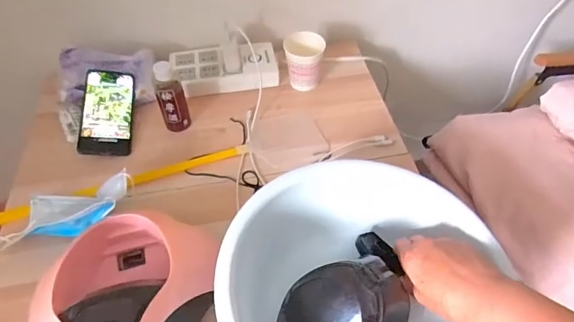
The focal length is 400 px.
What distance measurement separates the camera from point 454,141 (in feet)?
2.518

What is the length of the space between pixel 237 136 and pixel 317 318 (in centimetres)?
34.9

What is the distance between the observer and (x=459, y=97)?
98.6 centimetres

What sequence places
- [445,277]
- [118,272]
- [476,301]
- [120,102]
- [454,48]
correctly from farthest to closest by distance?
[454,48]
[120,102]
[118,272]
[445,277]
[476,301]

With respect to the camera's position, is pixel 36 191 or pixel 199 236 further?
pixel 36 191

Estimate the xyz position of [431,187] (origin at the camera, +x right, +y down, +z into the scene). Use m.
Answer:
(0.171, 0.031, 0.477)

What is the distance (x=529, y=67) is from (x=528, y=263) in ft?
1.851

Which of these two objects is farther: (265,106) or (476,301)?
(265,106)

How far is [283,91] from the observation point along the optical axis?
734 millimetres

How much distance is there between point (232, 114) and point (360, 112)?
222 mm

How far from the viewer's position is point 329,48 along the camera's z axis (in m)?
0.842

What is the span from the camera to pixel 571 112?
74.2 cm

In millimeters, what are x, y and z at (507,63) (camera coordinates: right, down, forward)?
(496, -220, 904)

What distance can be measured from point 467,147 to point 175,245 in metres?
0.545

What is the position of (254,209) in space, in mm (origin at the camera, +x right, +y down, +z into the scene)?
(-36, 53, 443)

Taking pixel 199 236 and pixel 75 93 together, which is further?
pixel 75 93

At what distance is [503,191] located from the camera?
2.261ft

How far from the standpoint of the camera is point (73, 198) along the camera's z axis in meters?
0.576

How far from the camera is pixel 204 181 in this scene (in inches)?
23.60

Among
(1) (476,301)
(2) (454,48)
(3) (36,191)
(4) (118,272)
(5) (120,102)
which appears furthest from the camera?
(2) (454,48)

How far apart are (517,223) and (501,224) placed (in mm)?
24

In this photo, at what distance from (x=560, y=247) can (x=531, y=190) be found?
99mm

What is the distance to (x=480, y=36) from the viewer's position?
2.964ft
